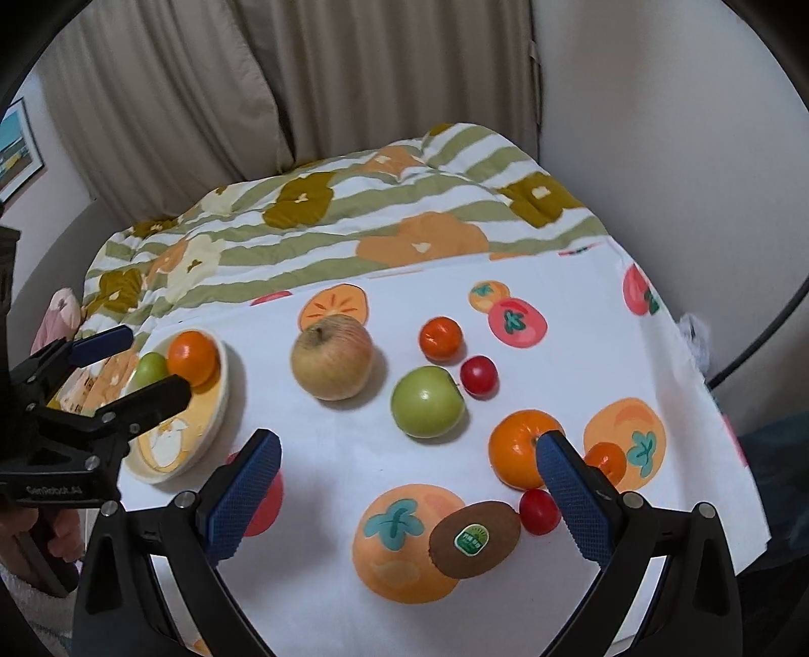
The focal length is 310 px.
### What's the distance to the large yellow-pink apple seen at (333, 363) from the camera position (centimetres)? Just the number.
22.8

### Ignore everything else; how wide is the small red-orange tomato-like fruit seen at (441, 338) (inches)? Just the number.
1.5

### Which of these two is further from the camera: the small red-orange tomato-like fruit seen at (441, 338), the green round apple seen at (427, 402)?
small red-orange tomato-like fruit

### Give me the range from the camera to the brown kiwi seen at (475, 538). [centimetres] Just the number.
15.9

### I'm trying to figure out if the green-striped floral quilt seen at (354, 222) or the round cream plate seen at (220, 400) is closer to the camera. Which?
round cream plate

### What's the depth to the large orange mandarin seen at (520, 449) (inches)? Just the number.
7.3

